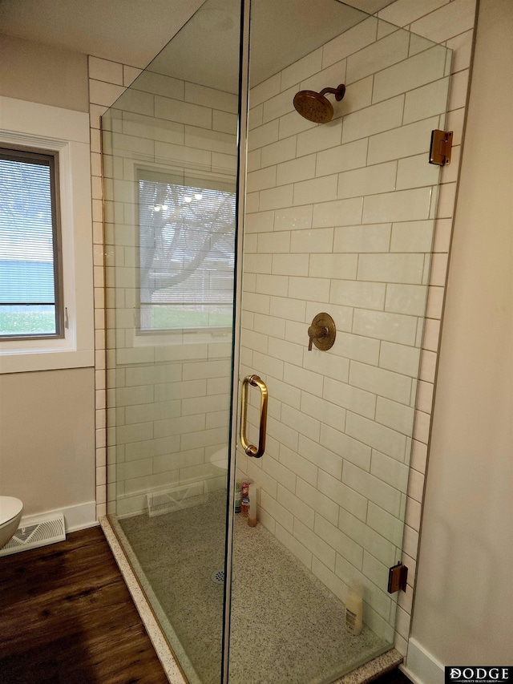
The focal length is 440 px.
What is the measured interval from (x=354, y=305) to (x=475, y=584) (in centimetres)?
99

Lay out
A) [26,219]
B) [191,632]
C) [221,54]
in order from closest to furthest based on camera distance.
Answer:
1. [221,54]
2. [191,632]
3. [26,219]

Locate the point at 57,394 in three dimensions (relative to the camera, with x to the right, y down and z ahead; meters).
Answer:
(-1.06, 0.28, 2.33)

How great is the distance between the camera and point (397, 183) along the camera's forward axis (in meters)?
1.46

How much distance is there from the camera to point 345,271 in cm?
159

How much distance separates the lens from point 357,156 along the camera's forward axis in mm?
1504

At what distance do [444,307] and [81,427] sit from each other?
1.96 m

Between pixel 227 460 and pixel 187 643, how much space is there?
0.81 meters

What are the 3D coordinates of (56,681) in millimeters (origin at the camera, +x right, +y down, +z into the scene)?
(-727, 1233, 1592)

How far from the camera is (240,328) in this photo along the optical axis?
44.4 inches

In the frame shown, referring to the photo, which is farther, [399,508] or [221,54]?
[399,508]

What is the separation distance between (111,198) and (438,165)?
1.52 meters

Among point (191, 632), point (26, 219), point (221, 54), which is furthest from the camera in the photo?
point (26, 219)

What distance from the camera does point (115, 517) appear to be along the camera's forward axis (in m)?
2.42

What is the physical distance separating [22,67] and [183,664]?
2.60 metres

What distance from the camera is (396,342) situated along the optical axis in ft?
5.03

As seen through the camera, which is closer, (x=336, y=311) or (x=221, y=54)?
(x=221, y=54)

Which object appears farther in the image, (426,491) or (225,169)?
(426,491)

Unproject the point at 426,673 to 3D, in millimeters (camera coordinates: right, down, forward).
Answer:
(616, 1206, 1591)

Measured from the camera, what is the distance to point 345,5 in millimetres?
1367

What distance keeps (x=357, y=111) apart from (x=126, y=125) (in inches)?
41.5

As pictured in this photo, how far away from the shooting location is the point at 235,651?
4.90 feet

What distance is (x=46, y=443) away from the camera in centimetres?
235
